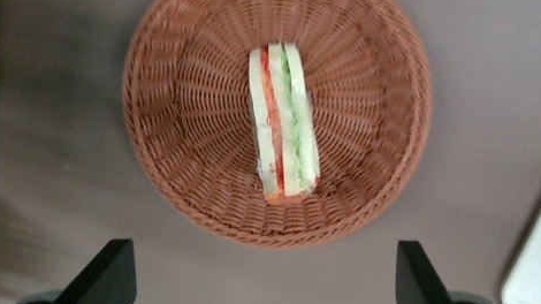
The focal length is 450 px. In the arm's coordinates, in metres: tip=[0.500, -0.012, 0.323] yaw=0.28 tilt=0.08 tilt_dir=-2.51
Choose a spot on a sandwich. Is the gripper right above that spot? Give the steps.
Sandwich: at (288, 150)
Going straight down, the gripper lands at: (307, 110)
Error right in the image ~ -0.016 m
Error up in the image ~ -0.029 m
Image right, in the arm's axes = (cos(yaw), sin(yaw)) = (cos(0.28), sin(0.28)) = (0.961, 0.276)
Image up, in the arm's axes = (-sin(yaw), cos(yaw)) = (-0.276, 0.961)
Move = error right * image right + error up * image up = -0.016 * (0.961, 0.276) + (-0.029) * (-0.276, 0.961) = (-0.007, -0.032) m
Target = tip + move = (0.500, -0.012) + (-0.007, -0.032) = (0.493, -0.044) m
Length of the move = sqrt((-0.007)**2 + (-0.032)**2) = 0.033 m
Lined up (within 0.02 m)? 0.033 >= 0.02, so no
